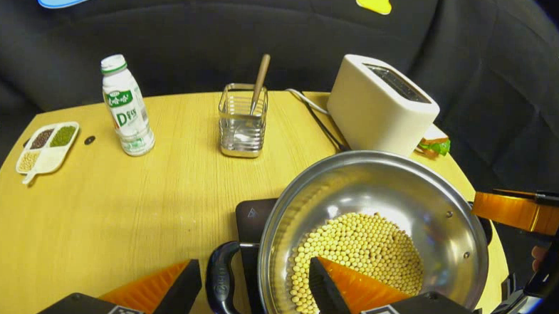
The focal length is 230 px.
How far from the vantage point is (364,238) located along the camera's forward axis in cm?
23.9

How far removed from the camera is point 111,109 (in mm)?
266

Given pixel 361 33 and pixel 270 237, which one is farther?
pixel 361 33

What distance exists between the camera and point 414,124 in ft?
1.036

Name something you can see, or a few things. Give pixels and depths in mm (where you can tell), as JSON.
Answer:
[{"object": "white toaster", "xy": [381, 105], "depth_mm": 334}, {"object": "small divided dish", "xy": [46, 147]}, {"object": "milk bottle", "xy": [127, 108], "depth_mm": 277}, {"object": "wire utensil holder", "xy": [242, 123]}, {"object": "steel pot", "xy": [387, 191], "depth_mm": 265}, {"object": "round wooden table", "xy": [103, 219], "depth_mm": 252}]

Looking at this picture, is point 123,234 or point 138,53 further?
point 138,53

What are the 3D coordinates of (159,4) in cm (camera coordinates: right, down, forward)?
(-26.9, -41.8, 36.8)

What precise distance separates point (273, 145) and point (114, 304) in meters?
0.376

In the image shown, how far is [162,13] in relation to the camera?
1.289 feet

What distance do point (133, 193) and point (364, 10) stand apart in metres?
0.782

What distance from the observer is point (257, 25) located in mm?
491

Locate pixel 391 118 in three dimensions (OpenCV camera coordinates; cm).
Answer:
(17.5, -6.7, 32.1)

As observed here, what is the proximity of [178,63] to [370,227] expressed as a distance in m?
0.592

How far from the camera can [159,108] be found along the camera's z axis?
1.519 ft

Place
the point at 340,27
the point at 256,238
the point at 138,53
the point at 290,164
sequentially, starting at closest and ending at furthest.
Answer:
the point at 256,238 → the point at 290,164 → the point at 138,53 → the point at 340,27

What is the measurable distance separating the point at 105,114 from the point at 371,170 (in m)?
0.565

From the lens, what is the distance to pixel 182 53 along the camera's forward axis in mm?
495

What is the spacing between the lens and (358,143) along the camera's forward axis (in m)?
0.404
